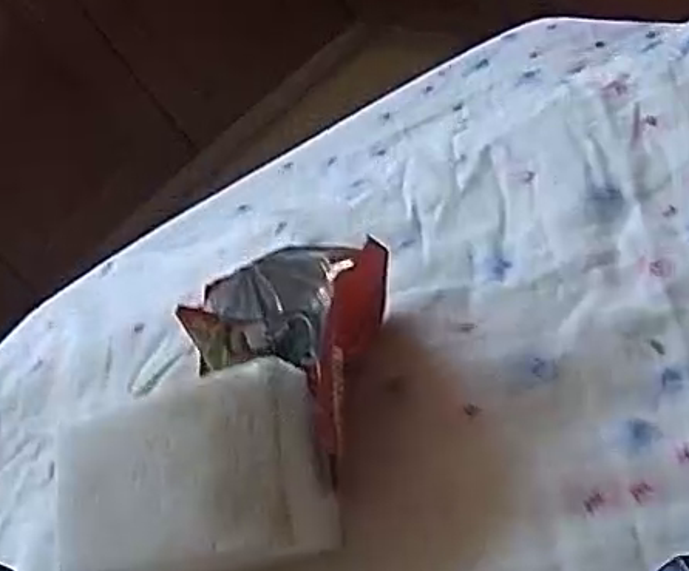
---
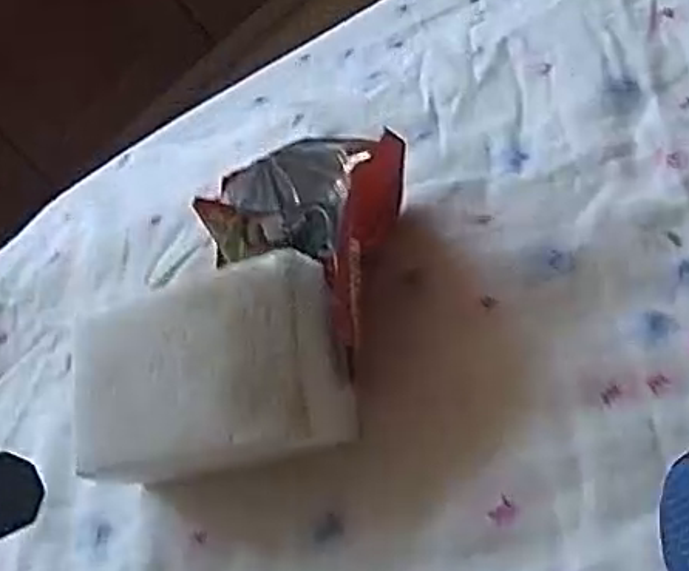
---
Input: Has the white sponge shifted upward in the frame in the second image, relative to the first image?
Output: Yes
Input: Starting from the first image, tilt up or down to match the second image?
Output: Down
